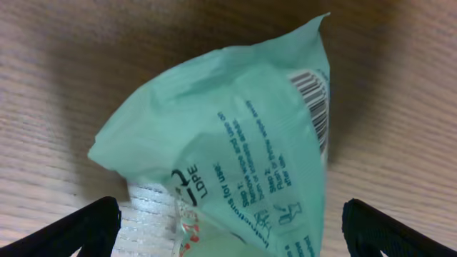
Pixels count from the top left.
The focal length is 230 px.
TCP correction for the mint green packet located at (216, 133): Left: 0.2 cm, up: 4.7 cm.
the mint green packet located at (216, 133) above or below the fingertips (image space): Above.
